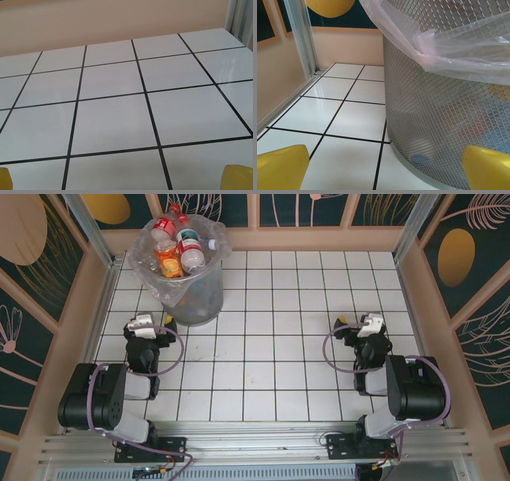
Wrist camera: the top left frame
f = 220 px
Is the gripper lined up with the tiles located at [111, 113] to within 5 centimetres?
no
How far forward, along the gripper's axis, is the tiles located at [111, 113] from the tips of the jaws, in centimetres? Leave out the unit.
17.8
